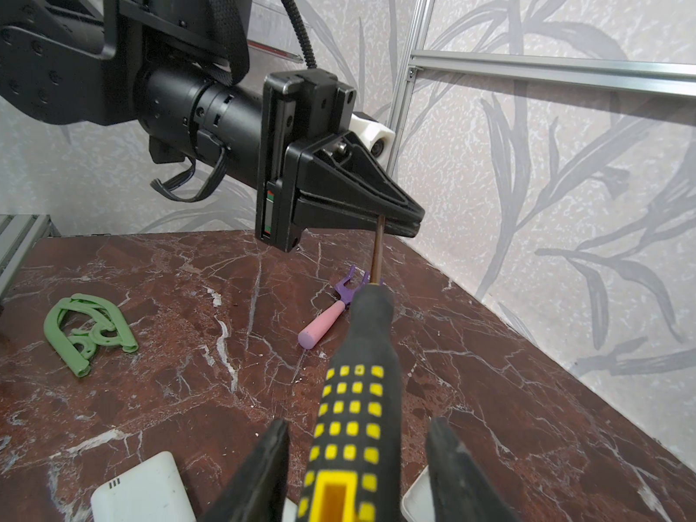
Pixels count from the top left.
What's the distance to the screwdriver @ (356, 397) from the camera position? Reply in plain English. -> The camera sees the screwdriver @ (356, 397) at a depth of 8.3 centimetres.
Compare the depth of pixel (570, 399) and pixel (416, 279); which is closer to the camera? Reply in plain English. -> Out of pixel (570, 399) and pixel (416, 279), closest to the camera is pixel (570, 399).
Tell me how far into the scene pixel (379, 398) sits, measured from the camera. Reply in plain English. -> The distance from the camera to pixel (379, 398) is 8.2 centimetres.
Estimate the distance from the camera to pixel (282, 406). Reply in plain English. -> The distance from the camera to pixel (282, 406) comes out to 32.4 centimetres.
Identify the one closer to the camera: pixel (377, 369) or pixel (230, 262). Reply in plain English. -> Of pixel (377, 369) and pixel (230, 262), the shallower in depth is pixel (377, 369).
